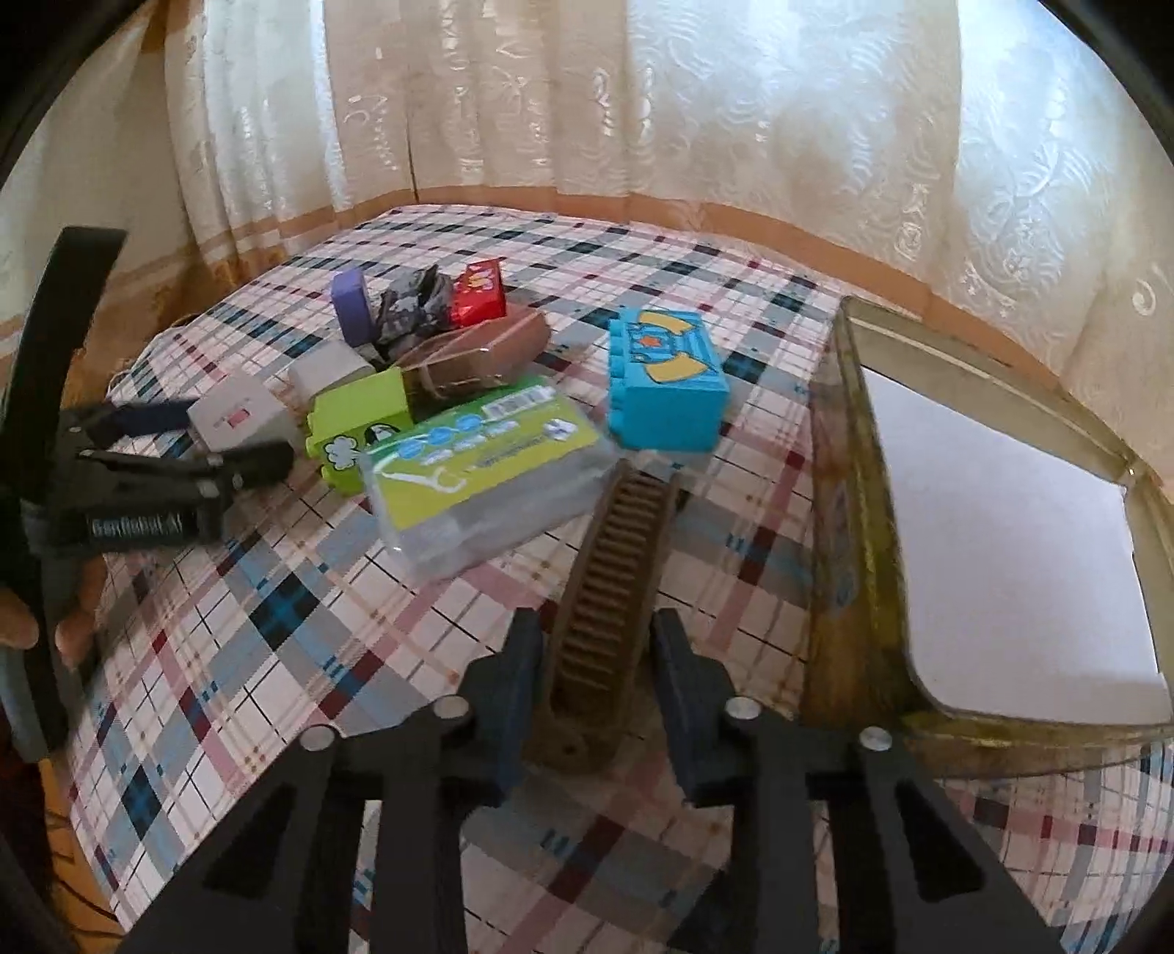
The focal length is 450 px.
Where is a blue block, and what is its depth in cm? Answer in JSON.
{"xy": [670, 389], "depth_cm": 15.6}
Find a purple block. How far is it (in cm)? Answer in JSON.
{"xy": [348, 289], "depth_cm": 20.7}
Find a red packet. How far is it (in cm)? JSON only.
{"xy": [478, 296], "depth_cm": 19.8}
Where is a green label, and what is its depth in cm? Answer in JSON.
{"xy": [478, 445], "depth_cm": 14.2}
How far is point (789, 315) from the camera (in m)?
0.263
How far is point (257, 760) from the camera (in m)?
0.093
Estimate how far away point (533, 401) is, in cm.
15.6
